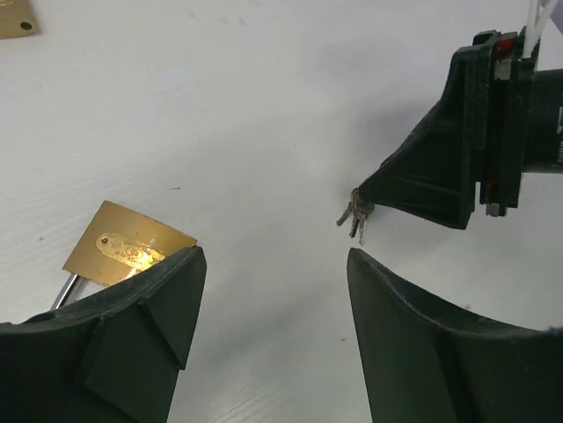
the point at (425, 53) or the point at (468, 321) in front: The point at (468, 321)
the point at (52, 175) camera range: 0.234 metres
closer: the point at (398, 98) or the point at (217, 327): The point at (217, 327)
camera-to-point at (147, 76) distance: 0.278 metres
